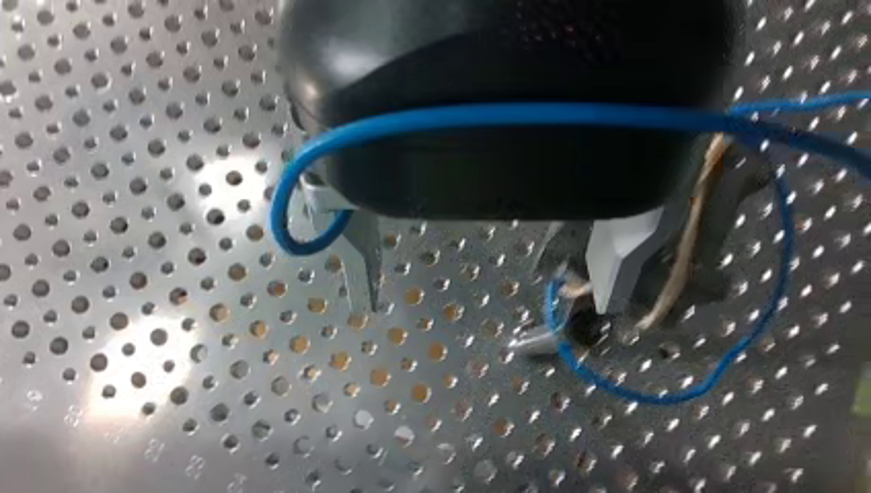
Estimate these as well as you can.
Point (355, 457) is 0.0 in above the tabletop.
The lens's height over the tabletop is 11.5 in.
